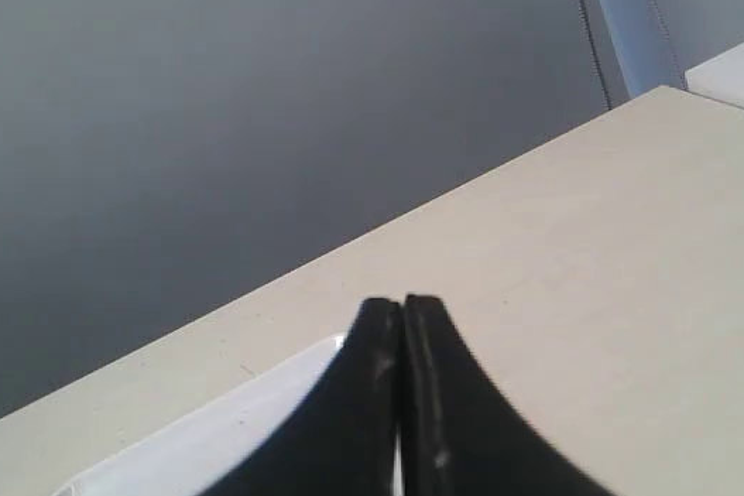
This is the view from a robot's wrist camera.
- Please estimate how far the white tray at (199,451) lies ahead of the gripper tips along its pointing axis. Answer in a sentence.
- It's 299 millimeters.
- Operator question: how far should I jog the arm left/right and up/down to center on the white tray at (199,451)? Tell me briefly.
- Roughly 145 millimeters to the left and 299 millimeters down.
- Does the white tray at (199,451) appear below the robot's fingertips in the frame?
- Yes.
